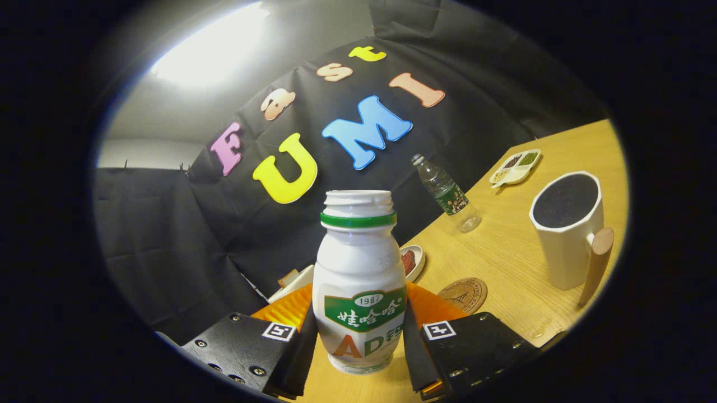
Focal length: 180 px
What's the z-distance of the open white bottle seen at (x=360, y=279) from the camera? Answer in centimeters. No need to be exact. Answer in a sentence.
Looking through the camera, the open white bottle seen at (x=360, y=279) is about 8 cm away.
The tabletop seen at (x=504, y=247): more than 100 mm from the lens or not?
Yes
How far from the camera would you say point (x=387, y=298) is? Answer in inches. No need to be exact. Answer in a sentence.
Point (x=387, y=298) sits 3 in from the camera.
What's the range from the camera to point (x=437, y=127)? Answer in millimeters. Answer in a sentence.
The range from the camera to point (x=437, y=127) is 694 mm.
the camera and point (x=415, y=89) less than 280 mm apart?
No
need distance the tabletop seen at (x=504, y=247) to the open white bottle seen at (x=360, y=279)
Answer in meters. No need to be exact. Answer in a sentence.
Taking depth into account, the tabletop seen at (x=504, y=247) and the open white bottle seen at (x=360, y=279) are 0.27 m apart.
